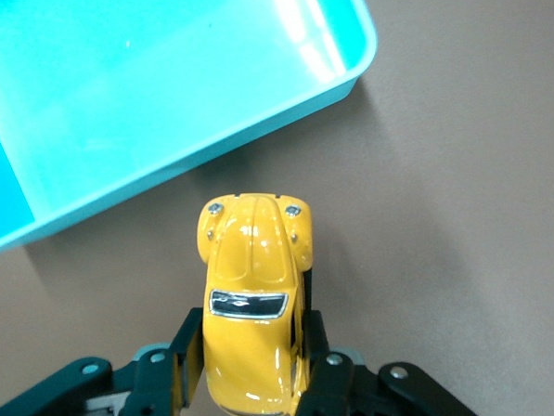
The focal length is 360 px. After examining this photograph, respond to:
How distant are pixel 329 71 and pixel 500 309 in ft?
0.689

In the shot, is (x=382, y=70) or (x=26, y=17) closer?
(x=382, y=70)

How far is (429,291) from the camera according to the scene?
265mm

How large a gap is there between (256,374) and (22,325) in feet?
1.058

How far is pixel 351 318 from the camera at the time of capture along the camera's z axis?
28.0 centimetres

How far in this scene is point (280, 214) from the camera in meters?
0.145

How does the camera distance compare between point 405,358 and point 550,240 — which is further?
point 405,358

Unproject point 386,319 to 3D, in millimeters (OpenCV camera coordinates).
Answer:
(84, 85, 274)

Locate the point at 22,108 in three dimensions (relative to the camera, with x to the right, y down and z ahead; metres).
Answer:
(-0.223, -0.087, 0.312)

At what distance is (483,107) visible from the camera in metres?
0.242

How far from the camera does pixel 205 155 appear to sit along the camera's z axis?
0.794 ft

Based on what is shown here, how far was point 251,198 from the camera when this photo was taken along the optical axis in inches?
5.98

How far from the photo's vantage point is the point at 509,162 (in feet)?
0.796

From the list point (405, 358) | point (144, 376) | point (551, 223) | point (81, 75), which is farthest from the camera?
point (81, 75)

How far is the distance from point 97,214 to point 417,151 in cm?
26.7

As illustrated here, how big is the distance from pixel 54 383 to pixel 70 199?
0.248m

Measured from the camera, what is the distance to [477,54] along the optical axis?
238 millimetres

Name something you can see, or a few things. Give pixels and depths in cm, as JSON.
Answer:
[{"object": "car", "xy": [253, 305], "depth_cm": 13.6}]
